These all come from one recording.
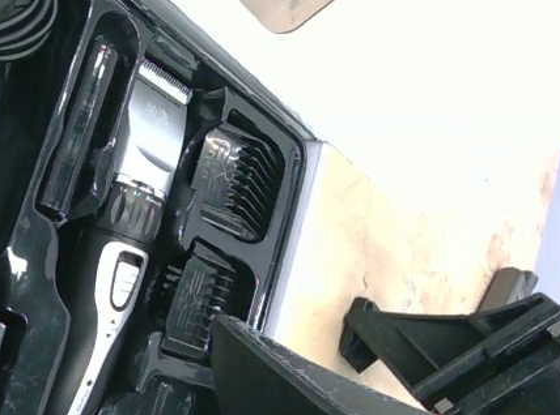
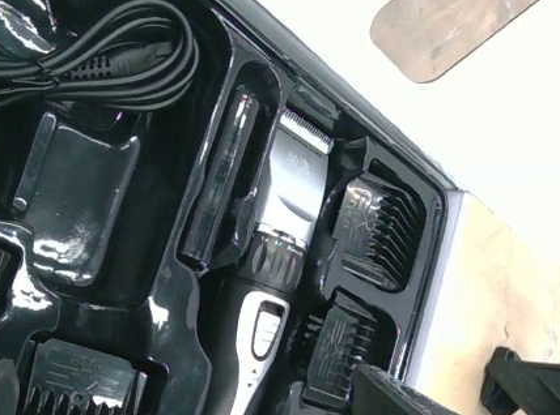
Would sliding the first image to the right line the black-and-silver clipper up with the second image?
yes
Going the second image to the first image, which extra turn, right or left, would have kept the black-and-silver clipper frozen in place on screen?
left
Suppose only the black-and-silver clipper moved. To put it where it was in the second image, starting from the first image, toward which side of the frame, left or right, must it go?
right
